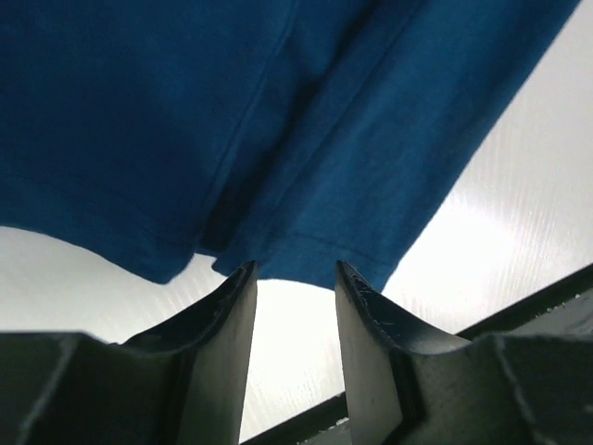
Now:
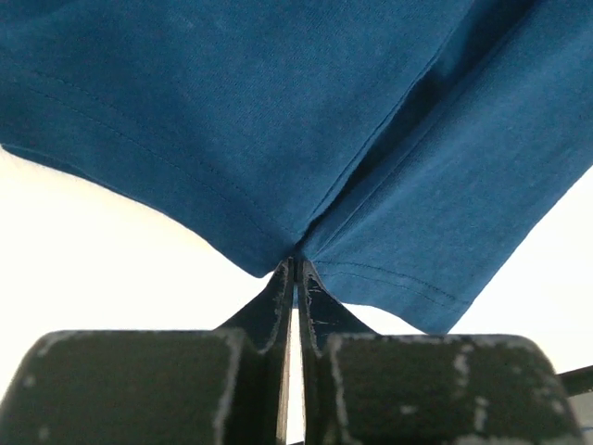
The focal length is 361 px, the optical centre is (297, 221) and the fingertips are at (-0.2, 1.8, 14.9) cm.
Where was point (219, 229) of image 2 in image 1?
[107, 240]
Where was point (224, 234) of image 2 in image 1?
[114, 243]
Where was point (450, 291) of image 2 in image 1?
[386, 260]
